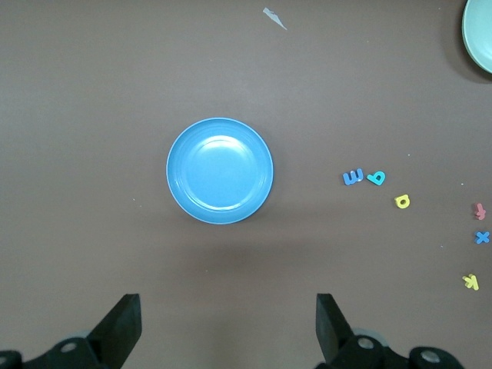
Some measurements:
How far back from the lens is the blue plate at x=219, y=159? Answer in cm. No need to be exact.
56 cm.

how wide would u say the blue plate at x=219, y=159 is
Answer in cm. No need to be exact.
20 cm.

